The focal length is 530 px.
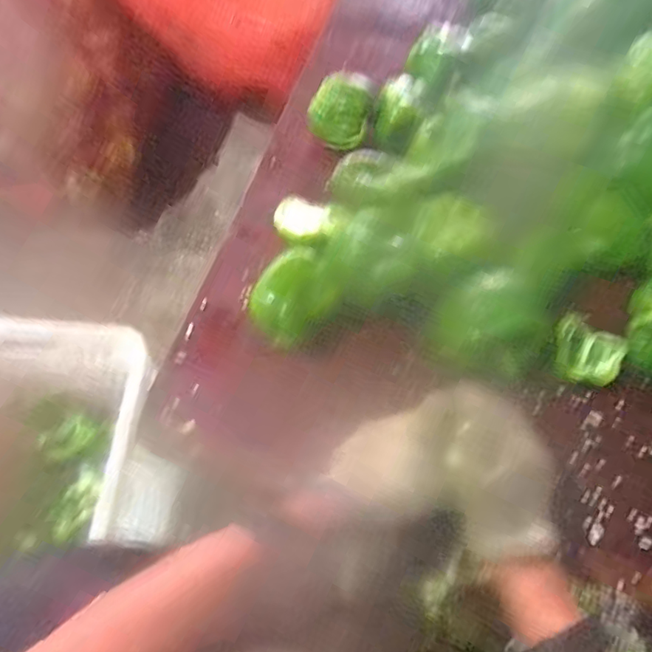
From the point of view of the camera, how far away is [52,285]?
1.057m

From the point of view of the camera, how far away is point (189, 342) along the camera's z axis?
0.541m

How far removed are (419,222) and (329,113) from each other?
0.202 m

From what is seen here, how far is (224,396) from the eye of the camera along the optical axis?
1.695 ft

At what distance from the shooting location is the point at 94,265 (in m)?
1.008

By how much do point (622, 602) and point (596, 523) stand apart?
1.257 ft

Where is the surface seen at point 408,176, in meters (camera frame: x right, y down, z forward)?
(0.091, -0.164, 0.586)

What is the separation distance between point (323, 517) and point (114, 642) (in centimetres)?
14.0

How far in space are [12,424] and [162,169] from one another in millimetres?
533

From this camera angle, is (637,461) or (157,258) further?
(157,258)

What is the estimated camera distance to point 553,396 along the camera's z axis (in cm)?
50.4

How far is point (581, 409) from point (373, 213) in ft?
0.908

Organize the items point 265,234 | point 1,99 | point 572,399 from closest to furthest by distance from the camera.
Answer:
point 572,399, point 265,234, point 1,99

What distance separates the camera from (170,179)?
40.98 inches

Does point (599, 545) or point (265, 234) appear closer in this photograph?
point (599, 545)

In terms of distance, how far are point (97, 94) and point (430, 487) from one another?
0.879 meters

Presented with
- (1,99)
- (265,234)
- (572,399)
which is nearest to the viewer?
(572,399)

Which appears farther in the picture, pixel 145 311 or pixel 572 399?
pixel 145 311

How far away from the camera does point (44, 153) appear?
3.179ft

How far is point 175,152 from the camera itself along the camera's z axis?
103.5 cm

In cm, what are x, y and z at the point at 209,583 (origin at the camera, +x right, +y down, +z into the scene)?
(-6.9, 15.2, 31.1)

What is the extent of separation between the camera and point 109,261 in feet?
3.255

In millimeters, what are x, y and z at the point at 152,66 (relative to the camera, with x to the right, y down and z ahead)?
(-308, -462, 965)
